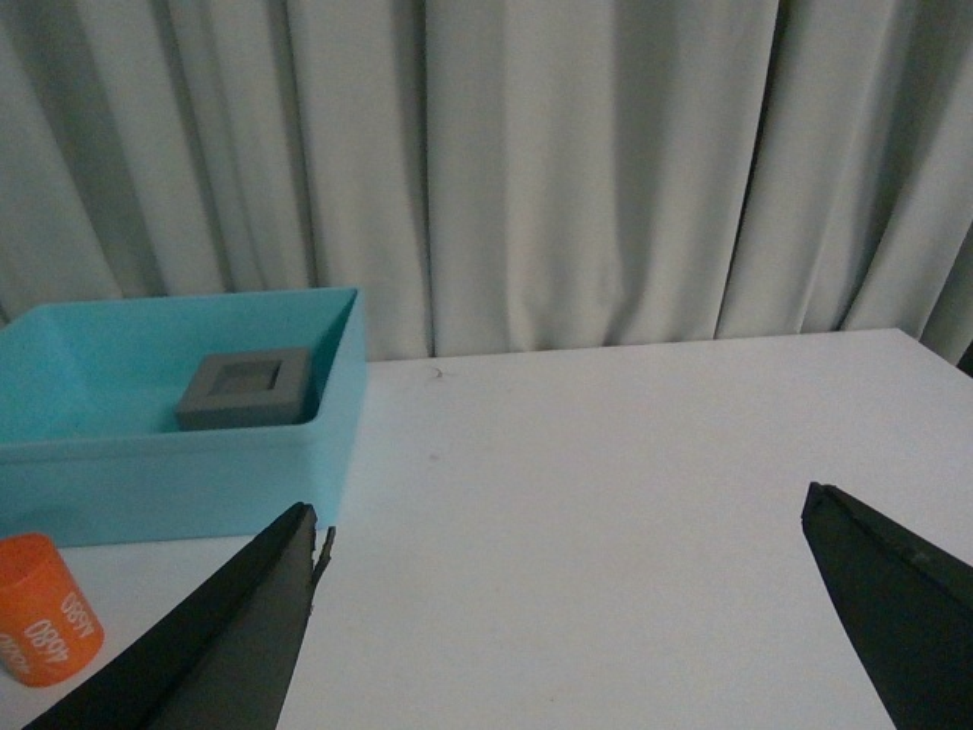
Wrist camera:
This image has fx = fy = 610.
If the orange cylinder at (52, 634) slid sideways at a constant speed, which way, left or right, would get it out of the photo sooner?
left
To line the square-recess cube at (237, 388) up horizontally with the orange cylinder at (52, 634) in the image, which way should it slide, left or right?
left
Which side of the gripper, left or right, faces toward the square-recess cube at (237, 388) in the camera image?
left
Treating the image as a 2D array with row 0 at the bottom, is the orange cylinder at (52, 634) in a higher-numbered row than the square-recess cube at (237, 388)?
no
